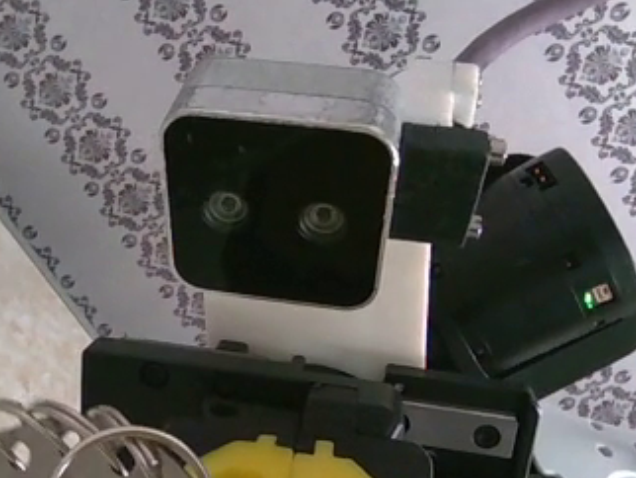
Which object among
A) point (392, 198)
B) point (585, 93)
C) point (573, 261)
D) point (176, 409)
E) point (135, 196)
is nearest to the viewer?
point (392, 198)

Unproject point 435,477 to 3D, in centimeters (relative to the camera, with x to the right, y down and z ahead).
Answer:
(2.8, 5.6, 18.2)

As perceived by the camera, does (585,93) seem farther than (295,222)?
Yes

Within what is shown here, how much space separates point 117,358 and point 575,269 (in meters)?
0.135

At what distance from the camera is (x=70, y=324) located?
640 millimetres

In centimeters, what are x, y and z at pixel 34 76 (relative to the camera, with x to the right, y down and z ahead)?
(-25.4, -14.6, 68.9)

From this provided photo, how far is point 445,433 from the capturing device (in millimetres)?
178

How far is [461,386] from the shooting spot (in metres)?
0.179

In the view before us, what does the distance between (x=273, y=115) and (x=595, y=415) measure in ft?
2.325

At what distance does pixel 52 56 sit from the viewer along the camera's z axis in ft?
2.243

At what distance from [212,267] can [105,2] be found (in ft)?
1.878

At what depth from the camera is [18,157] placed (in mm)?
710

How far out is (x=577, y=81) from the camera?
670 millimetres

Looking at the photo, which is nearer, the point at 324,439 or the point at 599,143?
the point at 324,439

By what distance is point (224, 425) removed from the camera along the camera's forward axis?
154 mm

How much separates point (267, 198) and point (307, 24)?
1.791 feet

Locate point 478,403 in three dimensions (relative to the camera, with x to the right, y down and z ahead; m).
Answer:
(0.037, 0.038, 0.179)

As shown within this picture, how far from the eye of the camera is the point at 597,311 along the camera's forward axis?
0.772 feet

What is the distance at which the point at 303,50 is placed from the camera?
673 mm

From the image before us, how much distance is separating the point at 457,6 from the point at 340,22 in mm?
95

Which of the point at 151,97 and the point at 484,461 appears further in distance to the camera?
the point at 151,97

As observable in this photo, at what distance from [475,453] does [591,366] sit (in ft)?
0.315

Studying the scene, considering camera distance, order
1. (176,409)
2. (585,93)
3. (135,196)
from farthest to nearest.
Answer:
(135,196) > (585,93) > (176,409)
